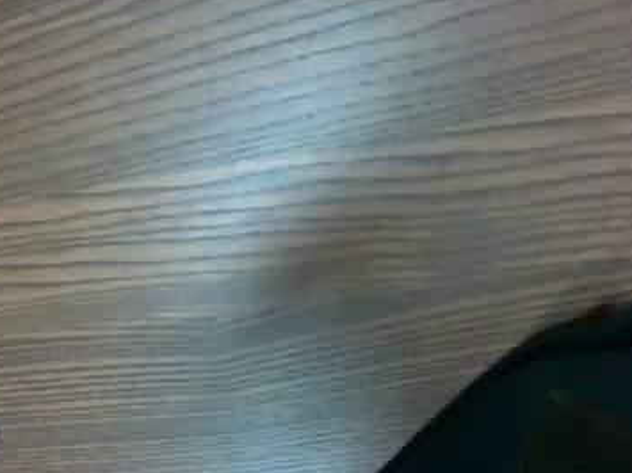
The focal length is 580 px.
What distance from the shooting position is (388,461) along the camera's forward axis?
0.294 m

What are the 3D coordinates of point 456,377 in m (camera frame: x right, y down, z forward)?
(0.066, 0.068, 0.289)

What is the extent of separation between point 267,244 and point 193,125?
0.225 feet

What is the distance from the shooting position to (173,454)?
0.294m

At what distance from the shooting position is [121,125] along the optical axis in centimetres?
27.5

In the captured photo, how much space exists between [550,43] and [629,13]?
0.118ft

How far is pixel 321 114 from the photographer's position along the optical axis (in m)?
0.274

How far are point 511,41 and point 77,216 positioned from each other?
22.4 centimetres

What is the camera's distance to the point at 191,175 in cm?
27.7

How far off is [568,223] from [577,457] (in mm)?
212

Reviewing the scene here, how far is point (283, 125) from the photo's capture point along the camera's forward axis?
0.901 feet

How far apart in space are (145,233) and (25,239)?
0.207 feet

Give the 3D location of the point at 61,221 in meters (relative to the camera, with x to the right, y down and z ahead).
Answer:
(-0.129, -0.007, 0.280)

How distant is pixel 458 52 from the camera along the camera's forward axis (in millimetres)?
271

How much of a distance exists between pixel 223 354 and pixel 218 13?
167mm

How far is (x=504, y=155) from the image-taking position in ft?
0.907

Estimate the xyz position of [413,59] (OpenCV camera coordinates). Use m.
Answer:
(0.045, -0.083, 0.271)

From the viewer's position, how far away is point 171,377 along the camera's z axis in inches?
11.39
